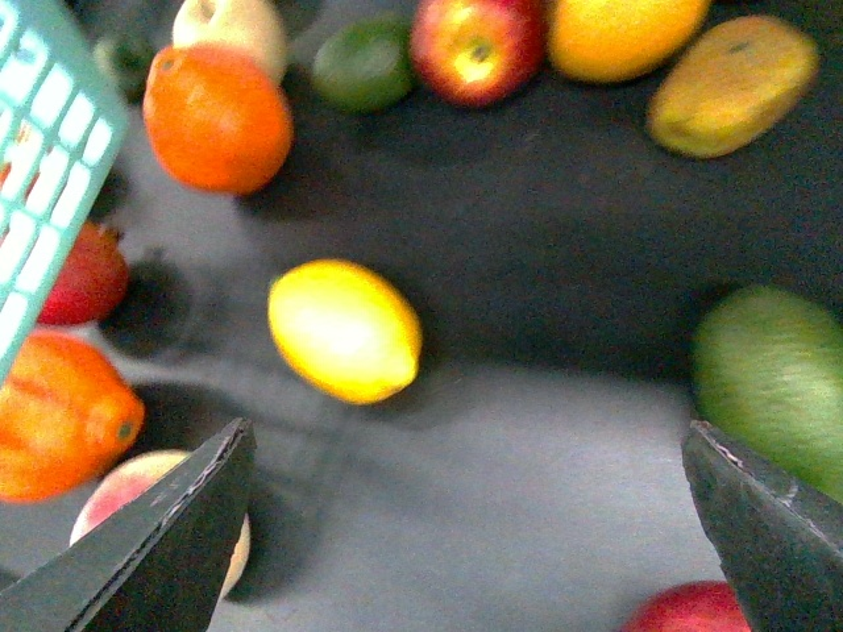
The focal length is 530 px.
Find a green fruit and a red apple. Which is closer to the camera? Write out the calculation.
Green fruit: at (361, 75), depth: about 33.8 cm
Red apple: at (476, 49), depth: about 29.7 cm
Depths: 29.7 < 33.8
Closer: red apple
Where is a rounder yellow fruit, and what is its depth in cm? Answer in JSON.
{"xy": [344, 328], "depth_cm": 25.2}
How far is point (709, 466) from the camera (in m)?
0.091
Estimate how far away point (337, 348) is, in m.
0.252
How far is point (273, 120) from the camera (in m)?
0.342
